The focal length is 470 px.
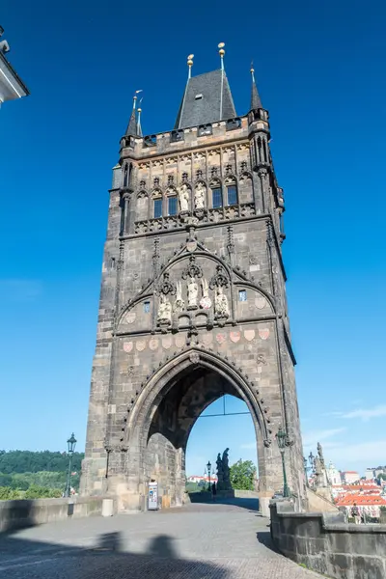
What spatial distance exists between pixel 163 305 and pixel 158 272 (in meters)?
1.71

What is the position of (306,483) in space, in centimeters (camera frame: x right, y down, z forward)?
(513, 880, 2125)

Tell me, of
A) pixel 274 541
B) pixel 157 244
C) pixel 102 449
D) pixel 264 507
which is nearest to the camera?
pixel 274 541

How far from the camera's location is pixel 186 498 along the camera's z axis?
73.5 ft

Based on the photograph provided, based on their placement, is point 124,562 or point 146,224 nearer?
point 124,562

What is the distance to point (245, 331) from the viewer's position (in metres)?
18.2

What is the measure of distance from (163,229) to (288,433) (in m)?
10.4

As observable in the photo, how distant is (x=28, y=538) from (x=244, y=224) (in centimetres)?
1451

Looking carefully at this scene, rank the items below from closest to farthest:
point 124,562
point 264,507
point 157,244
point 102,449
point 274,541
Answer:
point 124,562 < point 274,541 < point 264,507 < point 102,449 < point 157,244

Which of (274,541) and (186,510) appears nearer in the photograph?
(274,541)

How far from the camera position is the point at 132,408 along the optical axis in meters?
18.0

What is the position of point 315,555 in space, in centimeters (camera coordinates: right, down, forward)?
(173, 378, 666)

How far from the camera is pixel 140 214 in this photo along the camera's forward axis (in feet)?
73.5

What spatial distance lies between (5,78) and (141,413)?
42.7 feet

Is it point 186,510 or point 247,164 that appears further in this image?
point 247,164

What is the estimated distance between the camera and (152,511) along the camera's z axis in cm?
1736

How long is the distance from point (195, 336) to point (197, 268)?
3.04 meters

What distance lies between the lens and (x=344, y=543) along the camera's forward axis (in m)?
6.20

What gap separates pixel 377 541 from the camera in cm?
577

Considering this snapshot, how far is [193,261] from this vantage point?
20125mm

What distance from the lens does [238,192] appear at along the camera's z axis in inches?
838

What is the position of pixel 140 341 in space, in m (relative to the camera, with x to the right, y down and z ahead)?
(-2.16, 2.12, 19.30)

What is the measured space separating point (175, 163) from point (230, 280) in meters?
7.36
